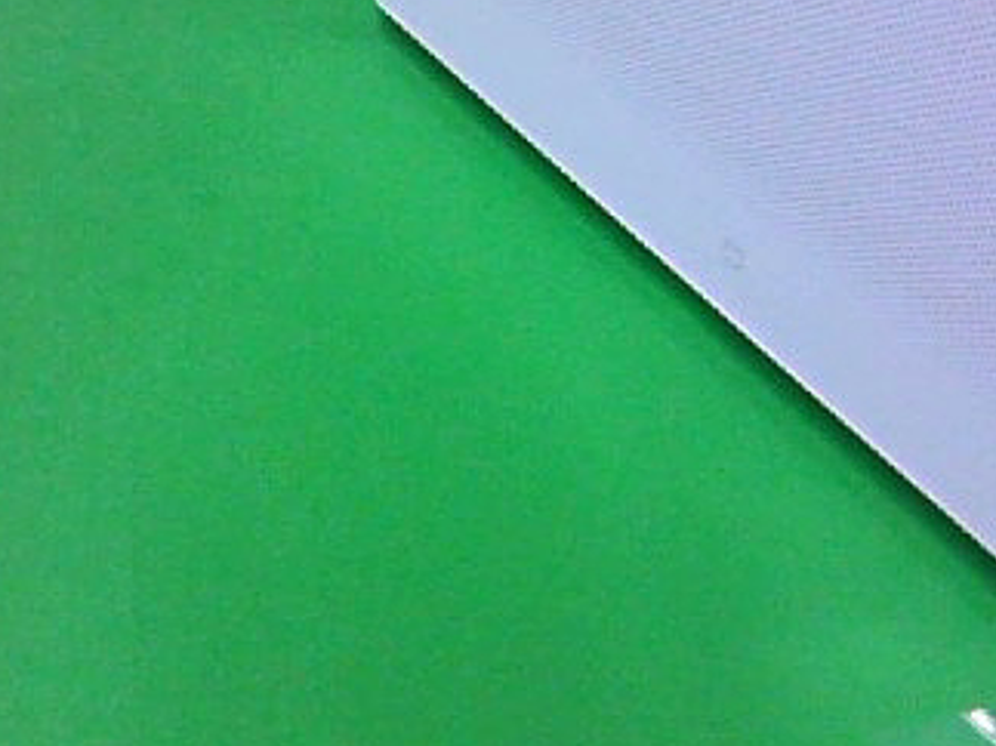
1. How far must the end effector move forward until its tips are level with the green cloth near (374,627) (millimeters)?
Approx. 212 mm.
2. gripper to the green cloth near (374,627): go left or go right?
Left.
